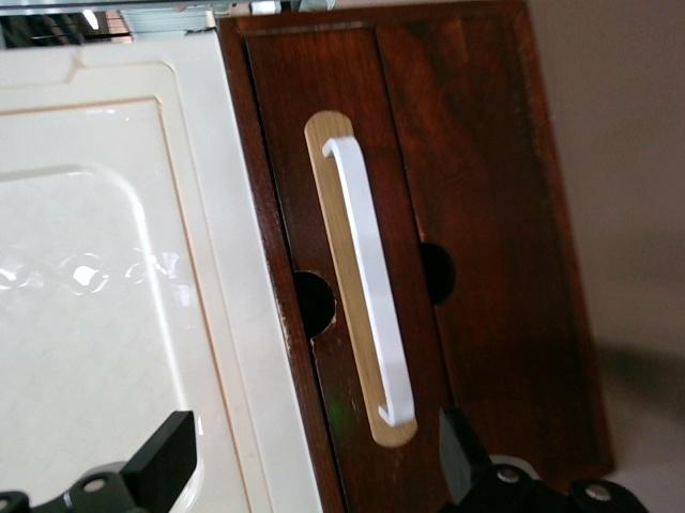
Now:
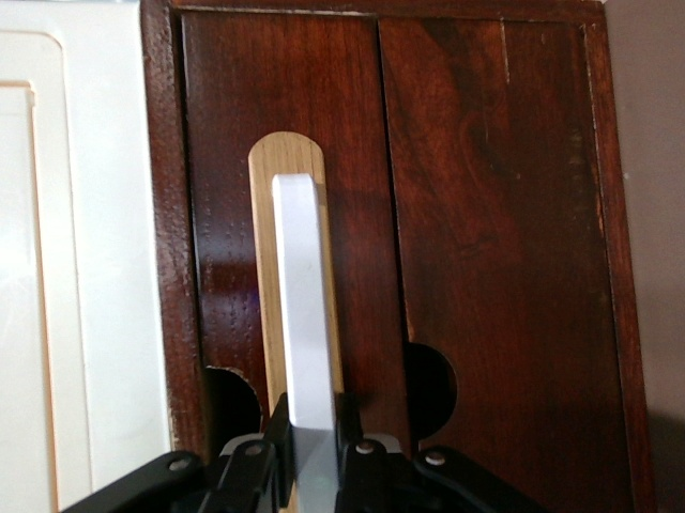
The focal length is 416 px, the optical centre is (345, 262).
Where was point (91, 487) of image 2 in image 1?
[235, 353]
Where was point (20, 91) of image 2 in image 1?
[152, 102]
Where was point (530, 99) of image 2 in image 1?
[483, 71]
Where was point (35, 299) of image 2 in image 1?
[182, 238]
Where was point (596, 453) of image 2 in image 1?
[549, 303]
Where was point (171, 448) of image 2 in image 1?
[281, 324]
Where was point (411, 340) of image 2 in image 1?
[423, 241]
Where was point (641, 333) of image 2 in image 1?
[571, 222]
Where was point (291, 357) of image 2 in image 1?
[357, 247]
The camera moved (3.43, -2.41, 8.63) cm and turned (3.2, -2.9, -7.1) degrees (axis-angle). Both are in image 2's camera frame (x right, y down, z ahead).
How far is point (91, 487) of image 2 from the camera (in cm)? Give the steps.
Same point in image 1: (235, 353)
Lens distortion: small
Without the rotation = (235, 353) rotated by (-3.2, 2.9, 7.1) degrees = (244, 363)
Disparity in x = 244 − 91 = 153 px
Pixels from centre = 244 − 345 = -101 px
Depth = (focal length × move right − pixels from centre × move ahead) ÷ disparity = (416 × 3.43 − (-101) × 8.63) ÷ 153 = (1426.88 − (-871.63)) ÷ 153 = 2298.51 ÷ 153 = 15.0 cm
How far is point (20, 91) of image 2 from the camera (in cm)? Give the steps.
Same point in image 1: (152, 102)
Lens distortion: small
Without the rotation = (152, 102) rotated by (-3.2, 2.9, 7.1) degrees = (199, 111)
Disparity in x = 199 − 20 = 179 px
Pixels from centre = 199 − 345 = -146 px
Depth = (focal length × move right − pixels from centre × move ahead) ÷ disparity = (416 × 3.43 − (-146) × 8.63) ÷ 179 = (1426.88 − (-1259.98)) ÷ 179 = 2686.86 ÷ 179 = 15.0 cm
